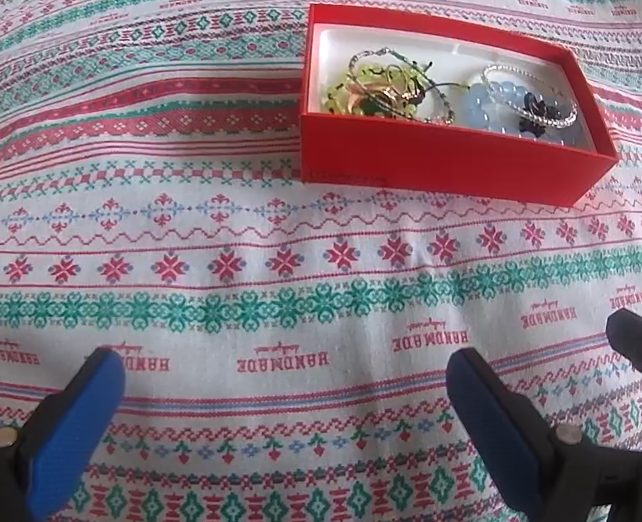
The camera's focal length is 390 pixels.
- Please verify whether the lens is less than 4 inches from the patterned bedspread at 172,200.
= no
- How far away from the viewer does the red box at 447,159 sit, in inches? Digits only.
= 7.4
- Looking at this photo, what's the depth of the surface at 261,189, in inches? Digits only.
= 8.4
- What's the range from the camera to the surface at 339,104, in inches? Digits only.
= 7.1
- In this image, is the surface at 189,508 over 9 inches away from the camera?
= no
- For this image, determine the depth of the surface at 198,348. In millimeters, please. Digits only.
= 169
